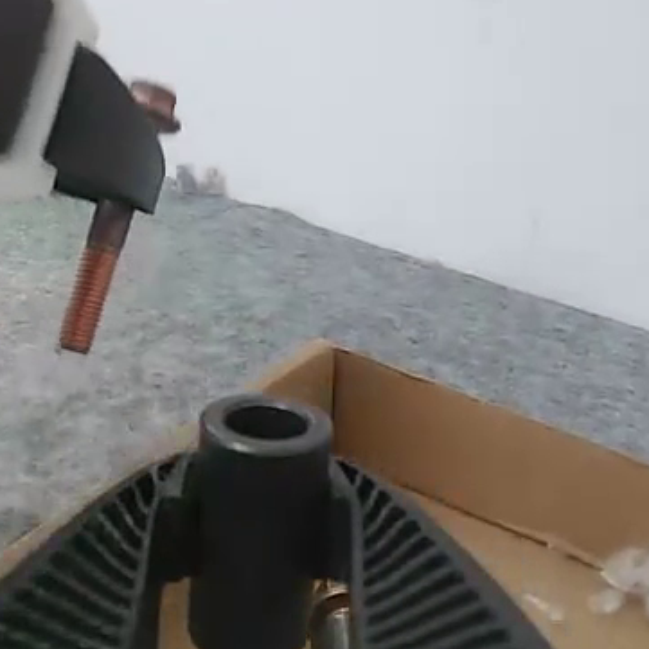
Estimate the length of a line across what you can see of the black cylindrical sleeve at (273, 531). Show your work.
True size ≈ 1.9 cm
Edge pixels: (199, 528), (330, 534)
Size in the image = √((330 − 199)² + (534 − 528)²) = 131 px
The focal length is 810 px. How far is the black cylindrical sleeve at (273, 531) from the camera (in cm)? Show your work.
Distance = focal length × true size ÷ size in the image = 810 × 1.9 ÷ 131 = 11.7 cm
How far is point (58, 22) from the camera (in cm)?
14.3
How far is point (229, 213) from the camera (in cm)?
46.0
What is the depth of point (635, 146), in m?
0.368
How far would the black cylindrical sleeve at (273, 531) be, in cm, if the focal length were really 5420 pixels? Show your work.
Distance = focal length × true size ÷ size in the image = 5420 × 1.9 ÷ 131 = 78.6 cm
